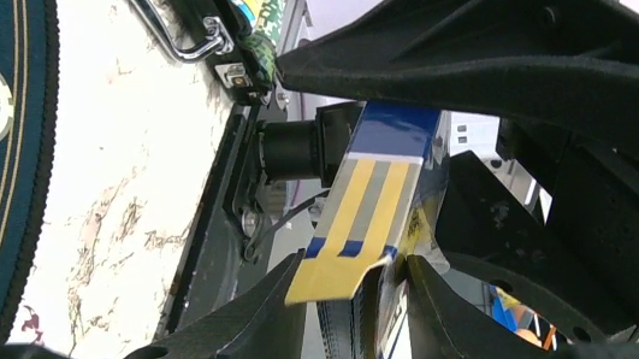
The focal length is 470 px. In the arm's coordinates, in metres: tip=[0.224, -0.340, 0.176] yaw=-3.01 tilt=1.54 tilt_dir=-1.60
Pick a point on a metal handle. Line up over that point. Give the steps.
Metal handle: at (219, 42)
Going straight down, the gripper lands at: (355, 264)
Offset right in the image ~ 0.088 m, after correcting for the viewing angle (in raw pixels, the point is left of the landing spot)
Offset up in the image ~ 0.229 m
Image right, in the arm's axes = (cos(yaw), sin(yaw)) = (cos(-3.01), sin(-3.01)) = (-0.991, -0.131)
Image up, in the arm's axes = (-sin(yaw), cos(yaw)) = (0.131, -0.991)
Move = offset right * image right + offset up * image up = 0.088 * (-0.991, -0.131) + 0.229 * (0.131, -0.991) = (-0.057, -0.238) m
Goal = tip + move = (0.224, -0.340) + (-0.057, -0.238) = (0.167, -0.578) m
Distance to move = sqrt((-0.057)**2 + (-0.238)**2) = 0.245 m
Already lined up (within 0.02 m)? 0.245 >= 0.02, so no
